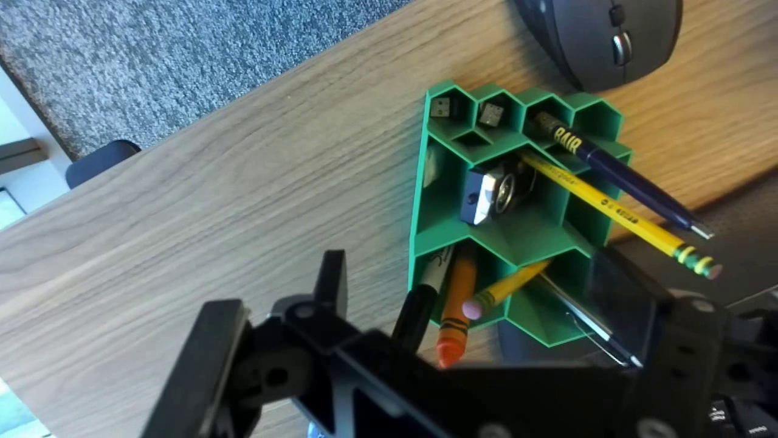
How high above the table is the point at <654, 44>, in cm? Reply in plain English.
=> Its height is 2.9 cm.
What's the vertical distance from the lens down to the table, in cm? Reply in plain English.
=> It's 29.0 cm up.
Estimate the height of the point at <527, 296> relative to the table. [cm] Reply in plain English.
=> Its height is 5.9 cm.
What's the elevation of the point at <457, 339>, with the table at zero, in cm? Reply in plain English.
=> Its height is 10.1 cm.
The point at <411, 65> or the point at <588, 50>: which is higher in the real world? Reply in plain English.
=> The point at <588, 50> is higher.
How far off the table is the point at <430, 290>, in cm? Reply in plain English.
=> Its height is 8.4 cm.
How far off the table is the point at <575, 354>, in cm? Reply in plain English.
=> Its height is 3.1 cm.
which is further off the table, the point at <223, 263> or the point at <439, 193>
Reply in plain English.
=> The point at <439, 193> is higher.
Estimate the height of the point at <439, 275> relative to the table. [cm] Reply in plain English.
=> Its height is 7.3 cm.
